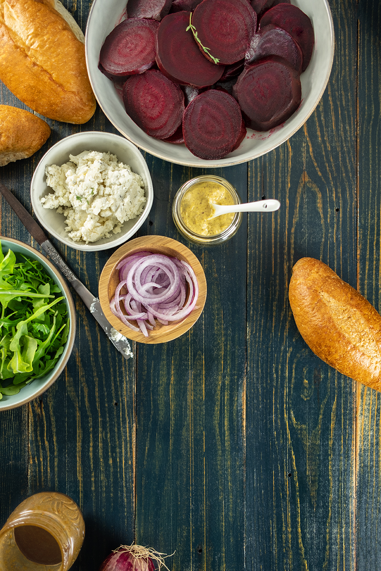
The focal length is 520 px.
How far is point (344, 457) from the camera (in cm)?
56.5
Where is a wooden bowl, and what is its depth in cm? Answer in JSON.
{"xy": [114, 281], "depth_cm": 51.1}
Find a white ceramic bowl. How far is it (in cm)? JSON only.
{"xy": [63, 157], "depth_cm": 50.5}
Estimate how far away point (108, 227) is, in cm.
50.2
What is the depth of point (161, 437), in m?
0.56
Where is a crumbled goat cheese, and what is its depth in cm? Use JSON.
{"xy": [94, 194], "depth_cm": 48.6}
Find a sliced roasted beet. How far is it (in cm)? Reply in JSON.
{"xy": [183, 54], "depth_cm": 45.8}
